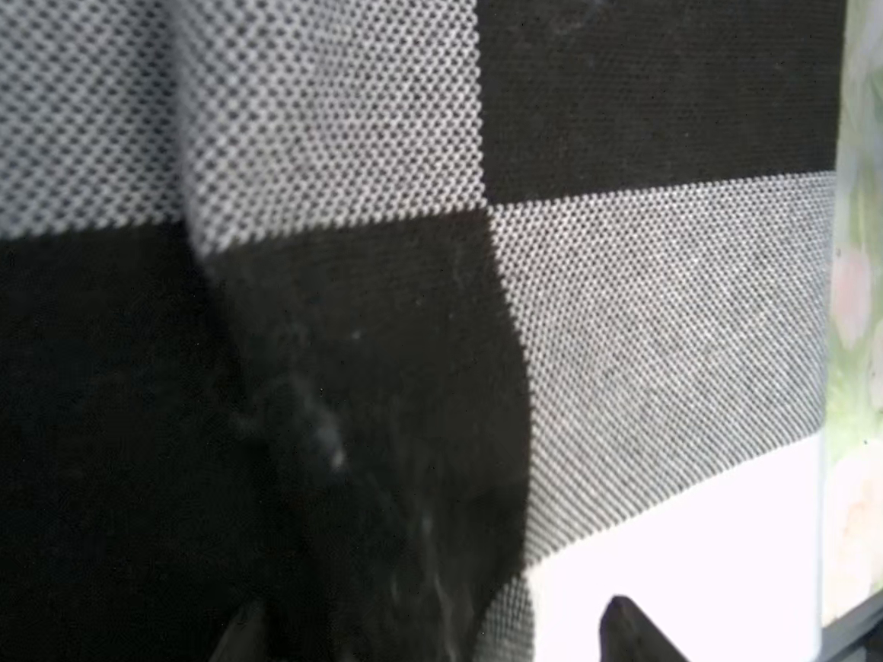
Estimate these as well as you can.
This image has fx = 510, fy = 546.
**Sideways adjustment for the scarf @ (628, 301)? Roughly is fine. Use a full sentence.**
The off-center distance of the scarf @ (628, 301) from the gripper centerline is 5 cm right.

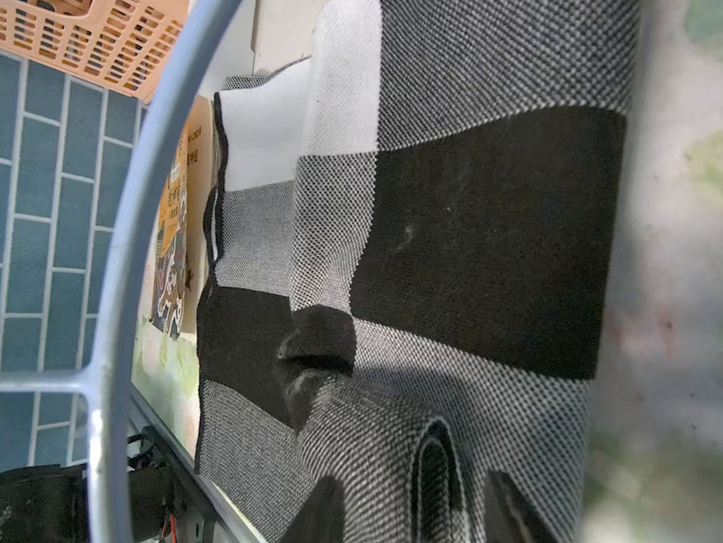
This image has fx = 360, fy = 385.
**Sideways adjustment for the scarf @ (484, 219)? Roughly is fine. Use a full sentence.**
The off-center distance of the scarf @ (484, 219) from the gripper centerline is 3 cm right.

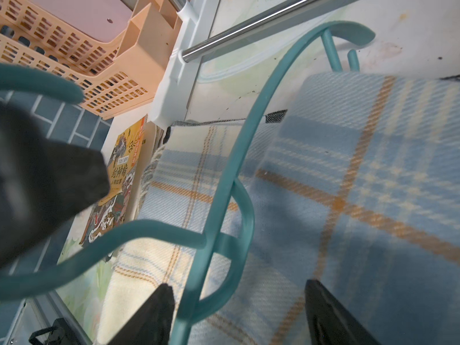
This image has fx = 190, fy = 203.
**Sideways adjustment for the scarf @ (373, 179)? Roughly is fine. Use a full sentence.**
The off-center distance of the scarf @ (373, 179) from the gripper centerline is 8 cm right.

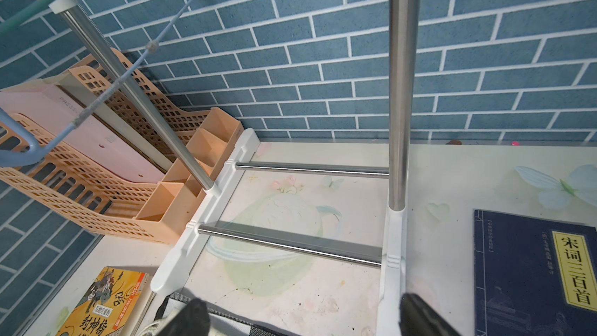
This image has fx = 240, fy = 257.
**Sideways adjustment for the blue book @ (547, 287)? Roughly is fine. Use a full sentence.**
The off-center distance of the blue book @ (547, 287) from the gripper centerline is 31 cm right.

